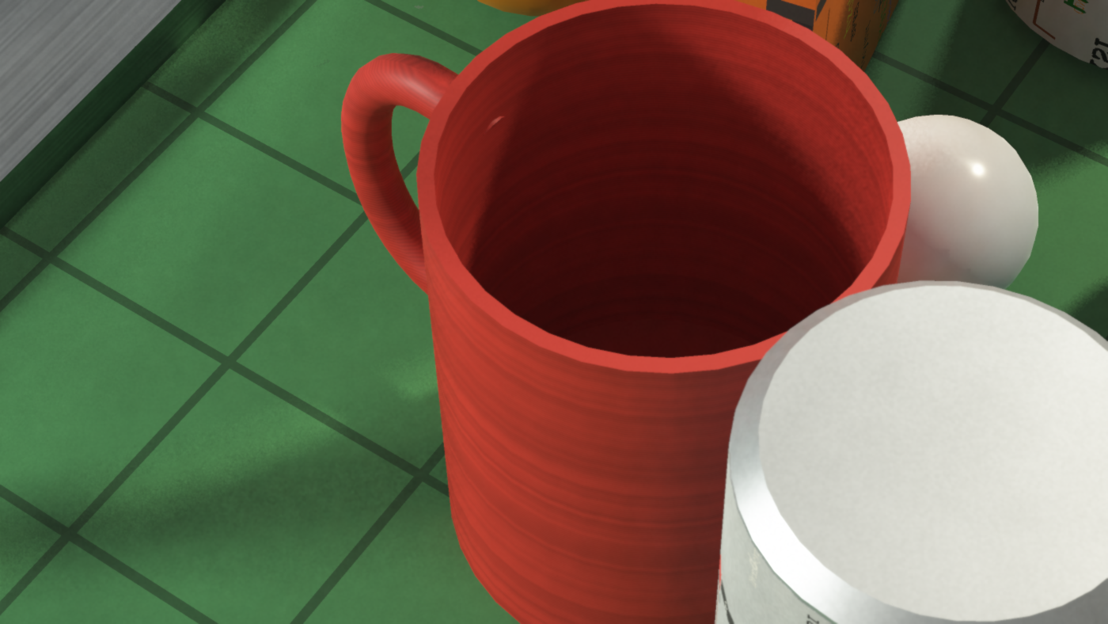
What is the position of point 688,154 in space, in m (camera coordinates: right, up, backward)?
(0.026, 0.031, -0.446)

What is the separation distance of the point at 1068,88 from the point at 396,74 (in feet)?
0.610

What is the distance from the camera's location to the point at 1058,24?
0.528 m

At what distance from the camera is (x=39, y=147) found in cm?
51.4

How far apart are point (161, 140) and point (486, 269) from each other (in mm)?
118

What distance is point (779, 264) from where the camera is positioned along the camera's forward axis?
460mm

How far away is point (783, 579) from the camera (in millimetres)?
323

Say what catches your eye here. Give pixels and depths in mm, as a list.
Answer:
- mug [627, 247]: 470 mm

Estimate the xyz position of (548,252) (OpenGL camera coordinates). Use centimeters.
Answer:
(-0.1, 1.2, -46.2)

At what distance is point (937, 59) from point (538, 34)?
160 mm

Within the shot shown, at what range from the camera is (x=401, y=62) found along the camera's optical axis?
1.393 feet

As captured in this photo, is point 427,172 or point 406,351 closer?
point 427,172

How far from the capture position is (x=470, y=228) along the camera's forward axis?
1.412 feet

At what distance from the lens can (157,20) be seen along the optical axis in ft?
1.753

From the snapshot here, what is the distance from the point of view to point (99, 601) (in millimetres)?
457

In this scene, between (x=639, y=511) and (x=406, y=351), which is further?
(x=406, y=351)

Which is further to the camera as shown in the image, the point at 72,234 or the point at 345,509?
the point at 72,234

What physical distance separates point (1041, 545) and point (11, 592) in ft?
0.744
